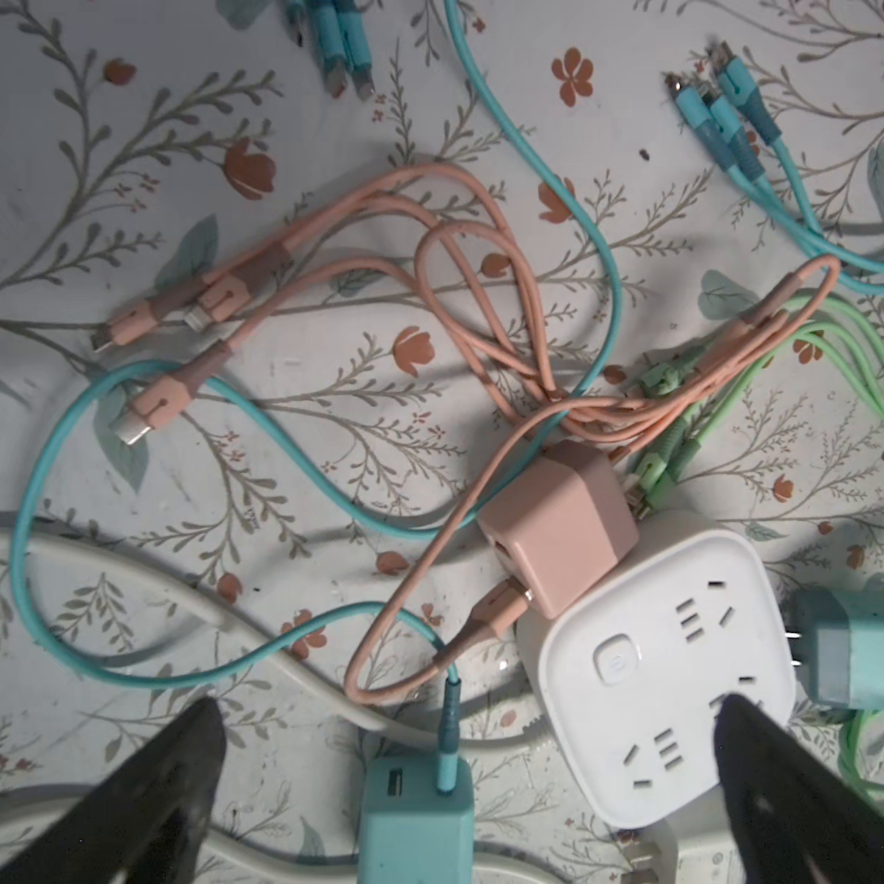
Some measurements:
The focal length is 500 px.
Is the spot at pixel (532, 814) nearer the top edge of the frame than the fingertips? No.
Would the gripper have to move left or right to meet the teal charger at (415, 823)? Left.
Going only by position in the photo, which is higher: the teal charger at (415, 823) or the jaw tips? The jaw tips.
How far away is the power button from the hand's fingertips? 10.1 cm.
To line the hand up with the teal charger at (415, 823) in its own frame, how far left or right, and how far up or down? Left 1.7 cm and down 10.0 cm.
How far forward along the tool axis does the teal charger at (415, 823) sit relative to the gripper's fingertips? 3.7 cm.
